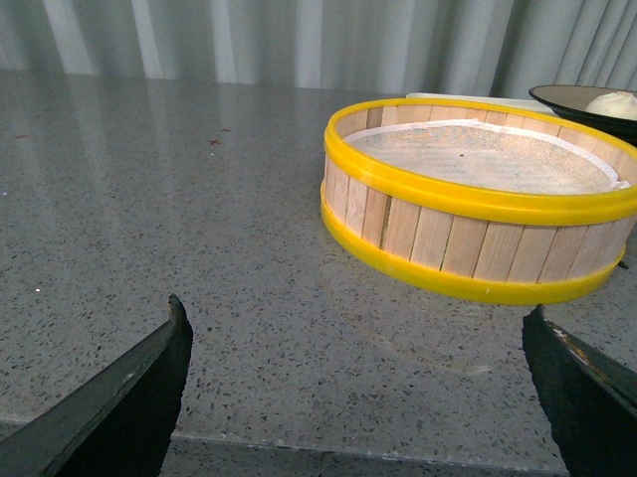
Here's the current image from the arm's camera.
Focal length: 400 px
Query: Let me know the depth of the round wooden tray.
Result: It's roughly 21.3 centimetres from the lens.
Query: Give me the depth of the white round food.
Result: Roughly 39.1 centimetres from the viewpoint.
